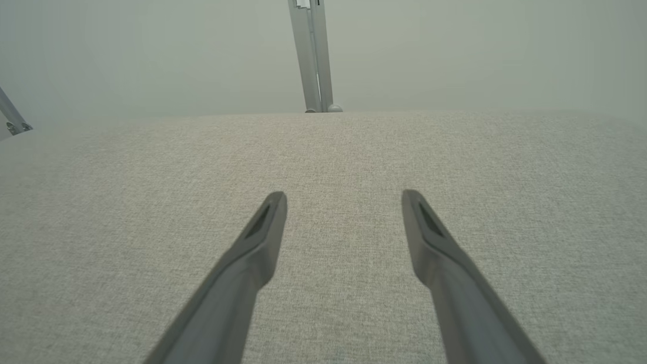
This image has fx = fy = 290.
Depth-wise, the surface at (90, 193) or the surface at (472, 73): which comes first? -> It looks like the surface at (90, 193) is nearer.
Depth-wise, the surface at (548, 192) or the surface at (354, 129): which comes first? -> It looks like the surface at (548, 192) is nearer.
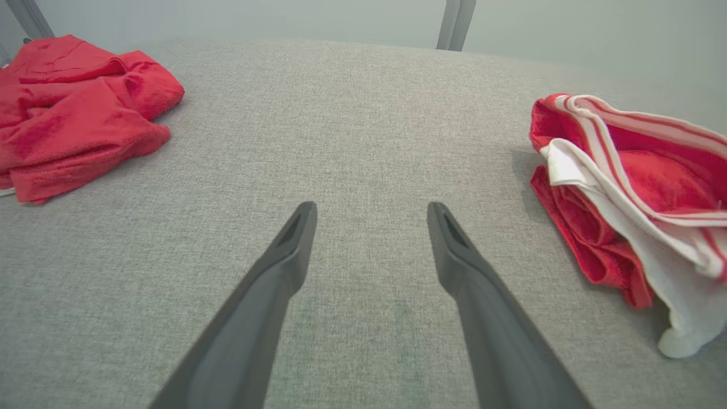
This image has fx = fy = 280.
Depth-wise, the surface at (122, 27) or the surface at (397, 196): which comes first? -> It looks like the surface at (397, 196) is nearer.
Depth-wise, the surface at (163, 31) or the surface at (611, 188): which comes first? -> It looks like the surface at (611, 188) is nearer.
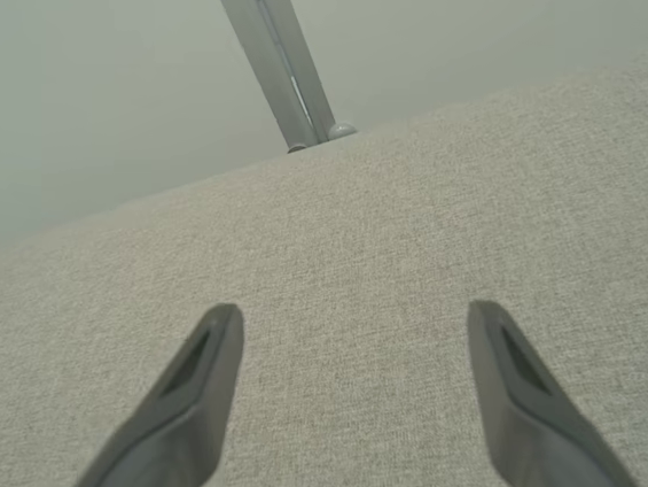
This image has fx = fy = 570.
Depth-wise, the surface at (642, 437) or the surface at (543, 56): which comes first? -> It looks like the surface at (642, 437) is nearer.
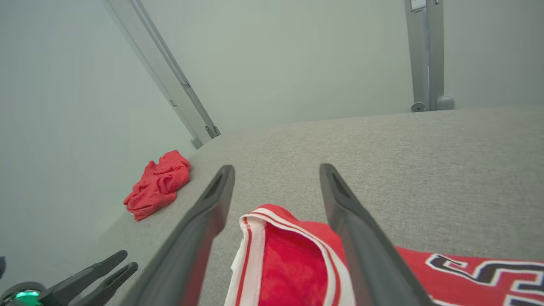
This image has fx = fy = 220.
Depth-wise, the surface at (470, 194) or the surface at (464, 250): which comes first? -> It looks like the surface at (464, 250) is nearer.
